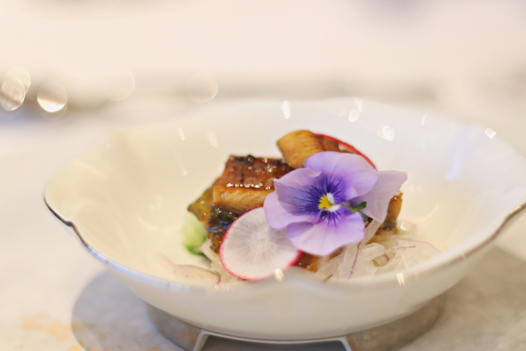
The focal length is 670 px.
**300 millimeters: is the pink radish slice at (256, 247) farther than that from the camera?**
nope

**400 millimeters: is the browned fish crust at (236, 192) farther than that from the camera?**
nope

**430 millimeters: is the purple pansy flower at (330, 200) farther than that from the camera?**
nope

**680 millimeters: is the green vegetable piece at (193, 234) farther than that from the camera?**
nope

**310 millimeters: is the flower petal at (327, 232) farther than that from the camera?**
nope

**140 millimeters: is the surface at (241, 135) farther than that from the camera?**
yep

